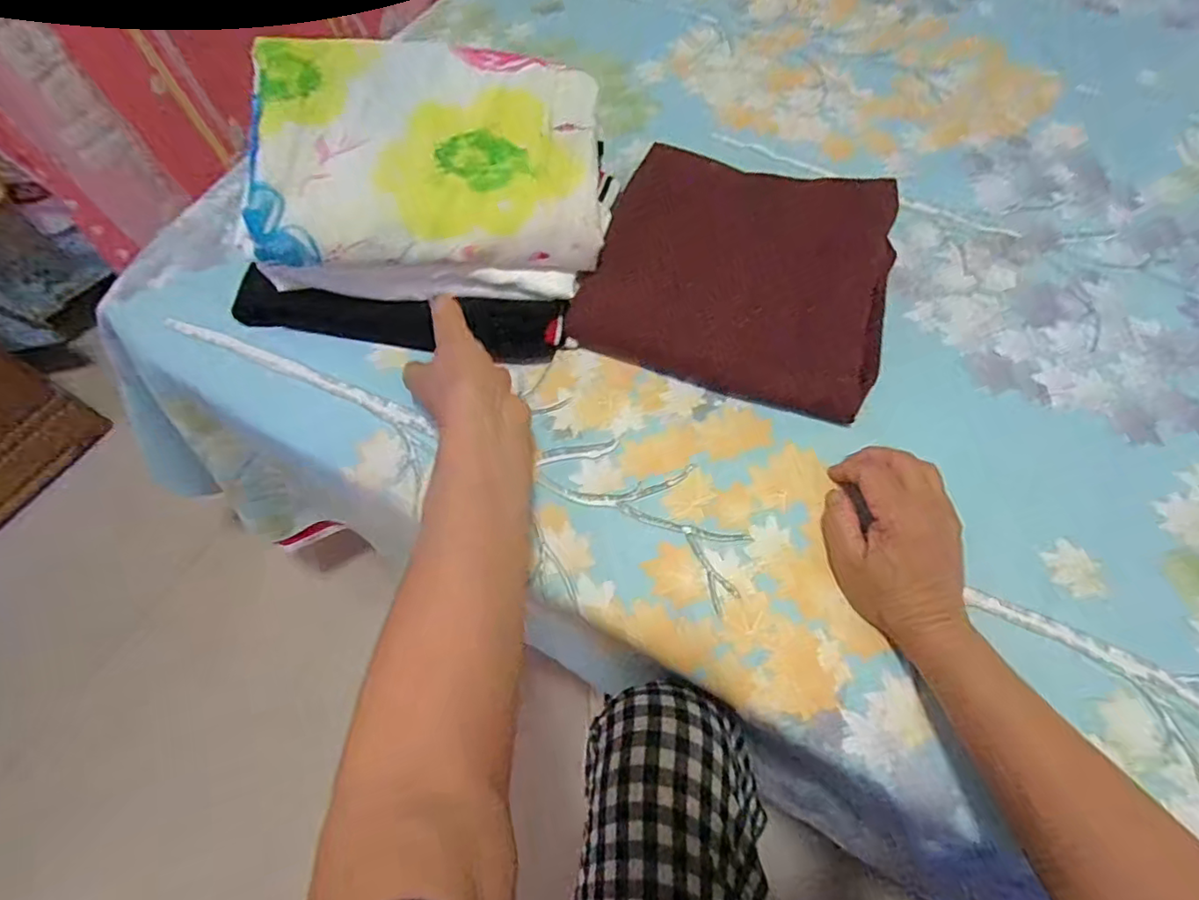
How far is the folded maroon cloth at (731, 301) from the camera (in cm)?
49.2
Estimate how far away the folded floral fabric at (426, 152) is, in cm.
44.1
